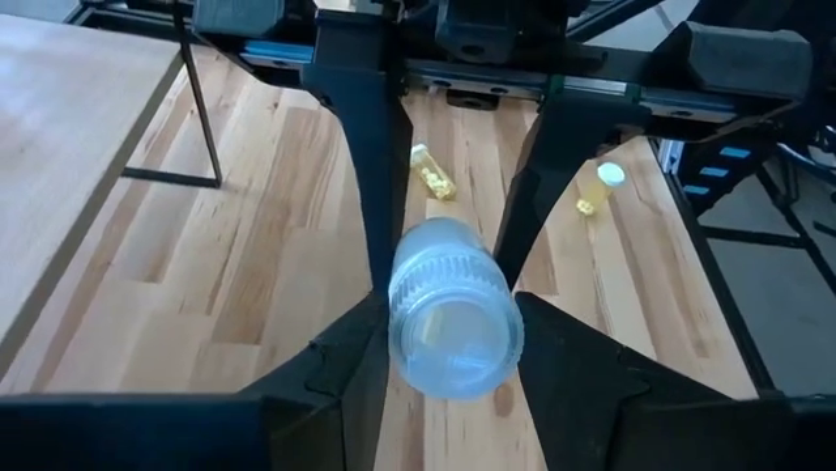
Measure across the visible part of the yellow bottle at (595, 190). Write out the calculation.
True span ≈ 6.6 cm
Edges: (578, 210), (618, 165)
Span in pixels = √((618 − 578)² + (210 − 165)²) = 60 px
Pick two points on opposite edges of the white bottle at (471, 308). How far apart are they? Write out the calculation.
True span ≈ 2.8 cm
Edges: (391, 308), (517, 308)
Span in pixels = 517 − 391 = 126 px
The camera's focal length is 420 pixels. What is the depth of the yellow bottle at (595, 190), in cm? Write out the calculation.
Depth = focal length × true span ÷ span in pixels = 420 × 6.6 ÷ 60 = 46.2 cm
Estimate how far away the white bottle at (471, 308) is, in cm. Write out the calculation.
Depth = focal length × true span ÷ span in pixels = 420 × 2.8 ÷ 126 = 9.3 cm
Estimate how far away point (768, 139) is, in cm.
64.1
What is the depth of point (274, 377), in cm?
6.3
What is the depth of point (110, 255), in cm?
35.3
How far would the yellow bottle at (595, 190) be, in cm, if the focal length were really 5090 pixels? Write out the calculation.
Depth = focal length × true span ÷ span in pixels = 5090 × 6.6 ÷ 60 = 559.9 cm
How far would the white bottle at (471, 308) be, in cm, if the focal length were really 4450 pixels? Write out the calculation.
Depth = focal length × true span ÷ span in pixels = 4450 × 2.8 ÷ 126 = 98.9 cm
